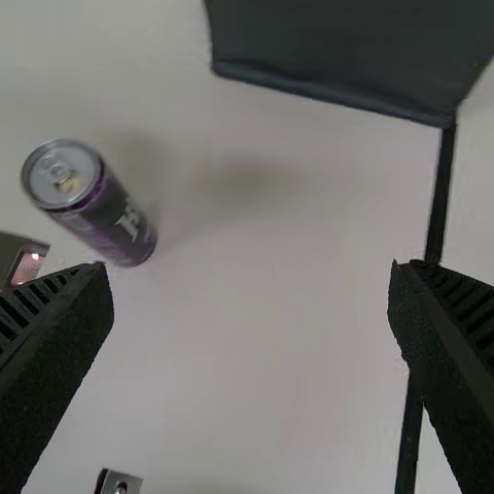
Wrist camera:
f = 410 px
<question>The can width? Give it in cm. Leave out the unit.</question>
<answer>5</answer>
